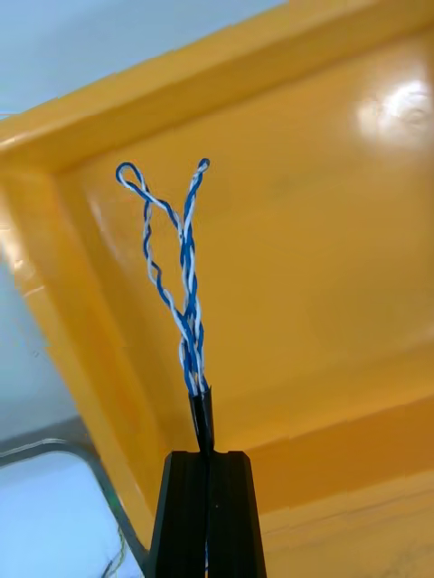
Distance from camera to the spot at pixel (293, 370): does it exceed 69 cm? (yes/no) No.
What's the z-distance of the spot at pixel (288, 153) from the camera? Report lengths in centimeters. 25.2 cm.
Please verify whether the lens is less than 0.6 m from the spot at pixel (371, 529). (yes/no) Yes.
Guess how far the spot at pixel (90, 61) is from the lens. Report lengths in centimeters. 24.5 cm.
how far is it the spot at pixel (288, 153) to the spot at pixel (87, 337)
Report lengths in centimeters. 19.5 cm.
